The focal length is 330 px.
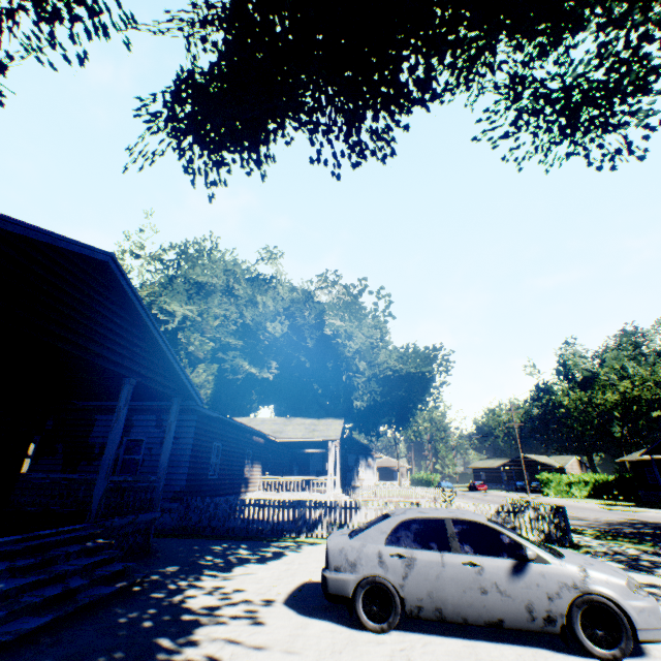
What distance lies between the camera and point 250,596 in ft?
21.0

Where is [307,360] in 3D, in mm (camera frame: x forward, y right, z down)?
(29312, -2061, 2702)

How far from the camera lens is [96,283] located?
7.80m

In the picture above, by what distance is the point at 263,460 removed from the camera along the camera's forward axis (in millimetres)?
24062

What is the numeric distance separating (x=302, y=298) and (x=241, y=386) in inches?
556

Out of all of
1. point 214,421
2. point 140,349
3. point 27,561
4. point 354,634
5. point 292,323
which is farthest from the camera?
point 292,323

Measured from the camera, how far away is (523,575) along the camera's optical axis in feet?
15.8

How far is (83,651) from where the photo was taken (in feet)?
14.3

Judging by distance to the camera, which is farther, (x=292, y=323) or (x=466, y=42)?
(x=292, y=323)

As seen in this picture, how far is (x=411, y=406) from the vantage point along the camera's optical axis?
32812 millimetres

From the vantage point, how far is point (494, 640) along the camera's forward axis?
4.82 m

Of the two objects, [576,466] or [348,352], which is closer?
[348,352]

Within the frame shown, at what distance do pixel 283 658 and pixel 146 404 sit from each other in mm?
9716

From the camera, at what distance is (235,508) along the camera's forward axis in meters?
12.9

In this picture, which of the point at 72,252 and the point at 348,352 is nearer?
the point at 72,252

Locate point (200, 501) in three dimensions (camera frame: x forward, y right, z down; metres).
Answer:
(14.39, -5.64, 7.44)

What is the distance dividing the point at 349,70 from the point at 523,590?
42.3ft

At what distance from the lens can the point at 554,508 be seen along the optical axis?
472 inches

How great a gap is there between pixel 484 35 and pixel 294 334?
24.3 meters

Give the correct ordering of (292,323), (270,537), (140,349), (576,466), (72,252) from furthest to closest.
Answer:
(576,466) → (292,323) → (270,537) → (140,349) → (72,252)

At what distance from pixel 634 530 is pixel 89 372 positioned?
2332cm

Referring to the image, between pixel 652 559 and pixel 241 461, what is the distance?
17772mm

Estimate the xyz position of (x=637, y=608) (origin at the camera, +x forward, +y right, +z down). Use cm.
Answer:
(445, 414, 375)
